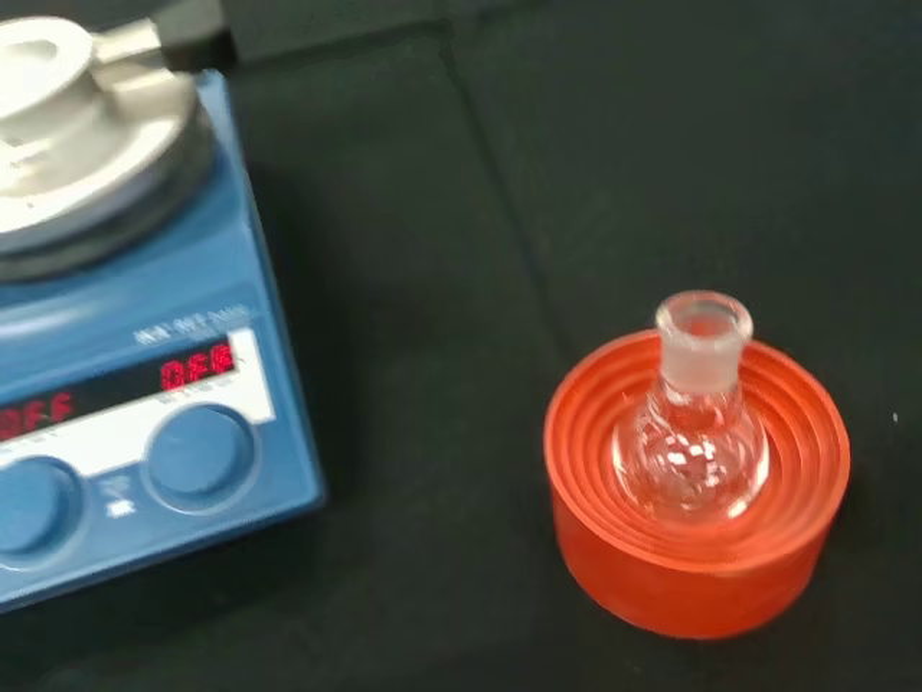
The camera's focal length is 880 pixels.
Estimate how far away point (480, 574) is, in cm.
31.5
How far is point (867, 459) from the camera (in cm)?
32.6
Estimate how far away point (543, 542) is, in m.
0.320
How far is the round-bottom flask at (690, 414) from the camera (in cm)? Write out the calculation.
True span ≈ 7.5 cm
Edges: (690, 293), (690, 525)
Apparent span = 525 - 293 = 232 px
Distance = focal length · true span / apparent span = 880 · 7.5 / 232 = 28.4 cm
